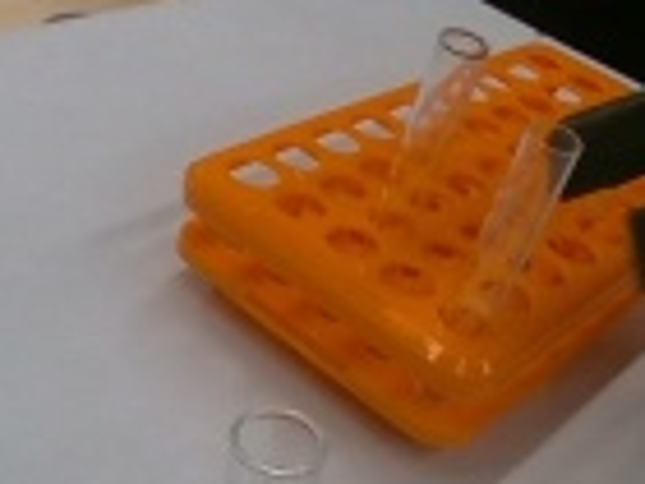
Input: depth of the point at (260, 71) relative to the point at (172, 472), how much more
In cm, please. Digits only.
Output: 22.9
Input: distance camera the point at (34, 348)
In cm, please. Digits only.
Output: 31.1
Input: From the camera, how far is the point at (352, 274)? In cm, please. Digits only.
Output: 30.3
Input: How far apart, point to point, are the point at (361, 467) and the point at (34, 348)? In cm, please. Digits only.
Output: 11.0
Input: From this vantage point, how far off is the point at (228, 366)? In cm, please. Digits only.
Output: 32.7
